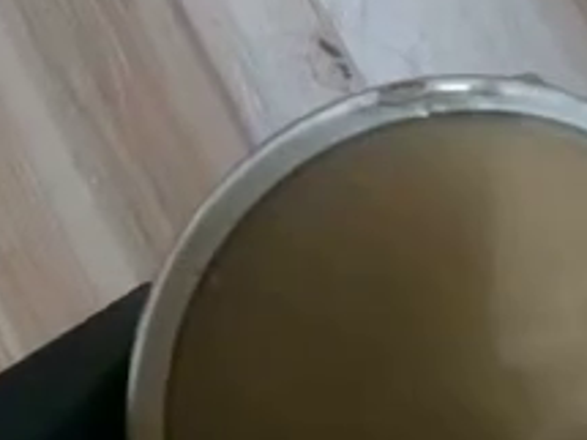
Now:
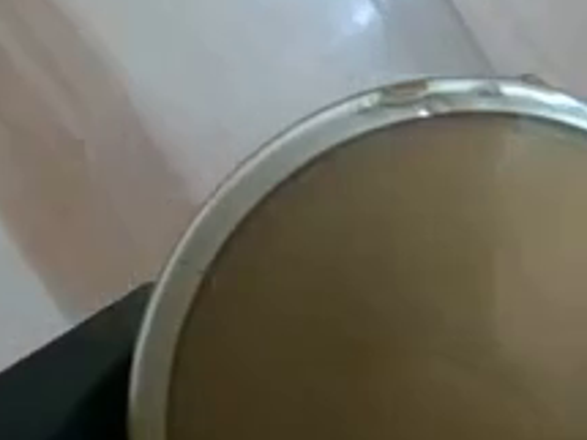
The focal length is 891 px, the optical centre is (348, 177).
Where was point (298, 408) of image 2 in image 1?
moved
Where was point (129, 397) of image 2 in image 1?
on the gripper
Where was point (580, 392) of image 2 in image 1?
moved
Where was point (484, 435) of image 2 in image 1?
moved
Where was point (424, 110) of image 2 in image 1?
moved
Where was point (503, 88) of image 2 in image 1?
moved
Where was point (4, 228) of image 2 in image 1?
out of view
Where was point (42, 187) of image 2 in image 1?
out of view
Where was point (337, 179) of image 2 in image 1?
moved
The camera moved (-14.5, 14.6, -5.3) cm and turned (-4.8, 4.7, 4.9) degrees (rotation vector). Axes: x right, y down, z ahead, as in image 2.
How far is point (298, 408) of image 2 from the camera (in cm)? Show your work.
In image 1: it moved, so can't triangulate
Estimated depth: about 7.6 cm
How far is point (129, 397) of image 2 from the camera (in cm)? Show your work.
In image 1: it moves with the camera, so can't triangulate
Estimated depth: about 8.2 cm
